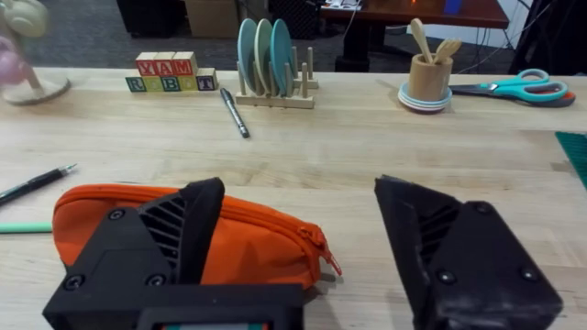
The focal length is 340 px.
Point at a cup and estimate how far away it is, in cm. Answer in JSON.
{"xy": [428, 74], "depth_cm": 49.0}
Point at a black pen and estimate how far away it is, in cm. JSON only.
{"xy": [39, 181], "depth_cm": 40.7}
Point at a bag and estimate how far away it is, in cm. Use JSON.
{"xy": [268, 247], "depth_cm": 25.0}
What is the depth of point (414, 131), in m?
0.489
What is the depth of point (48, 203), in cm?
38.8
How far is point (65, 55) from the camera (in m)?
2.916
